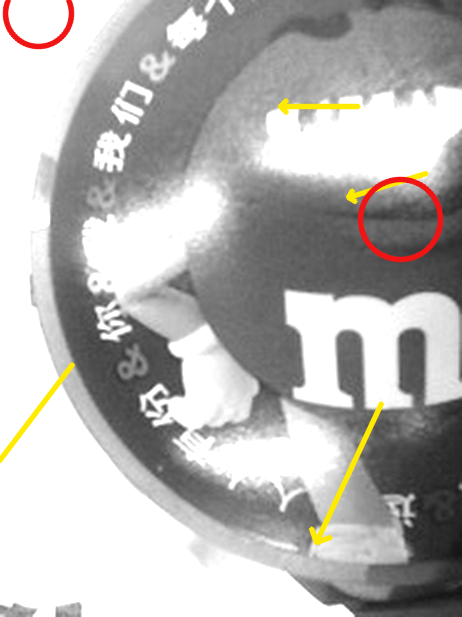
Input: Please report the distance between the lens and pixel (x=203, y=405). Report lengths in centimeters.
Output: 6.4 cm
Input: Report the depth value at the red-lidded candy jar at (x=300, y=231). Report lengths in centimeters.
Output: 6.2 cm
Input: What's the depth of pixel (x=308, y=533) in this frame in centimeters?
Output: 6.2 cm
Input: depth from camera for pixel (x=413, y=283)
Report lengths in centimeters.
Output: 6.1 cm
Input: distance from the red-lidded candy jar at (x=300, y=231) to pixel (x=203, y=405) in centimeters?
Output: 2.3 cm
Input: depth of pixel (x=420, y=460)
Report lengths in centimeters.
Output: 6.0 cm
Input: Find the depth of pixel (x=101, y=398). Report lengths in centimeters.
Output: 6.4 cm
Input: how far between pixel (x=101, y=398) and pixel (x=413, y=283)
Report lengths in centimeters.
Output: 3.8 cm
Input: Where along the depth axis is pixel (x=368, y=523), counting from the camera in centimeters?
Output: 6.1 cm
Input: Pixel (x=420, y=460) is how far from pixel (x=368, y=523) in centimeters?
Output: 0.9 cm
